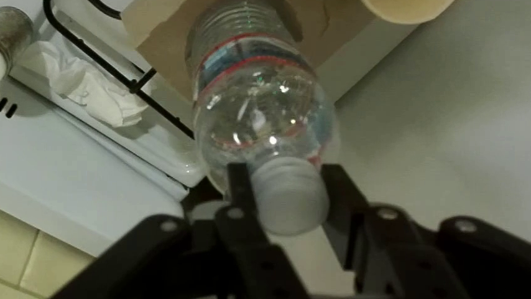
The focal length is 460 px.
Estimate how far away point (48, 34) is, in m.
0.451
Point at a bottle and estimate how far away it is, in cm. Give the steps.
Location: (263, 110)
Edge pixels: (194, 124), (330, 103)
Size in the image = √((330 - 194)² + (124 - 103)²) = 138 px
Real size ≈ 5.7 cm
Distance from the camera = focal length × real size / size in the image = 460 × 5.7 / 138 = 19.0 cm
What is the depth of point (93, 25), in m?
0.444
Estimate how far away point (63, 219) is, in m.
0.450
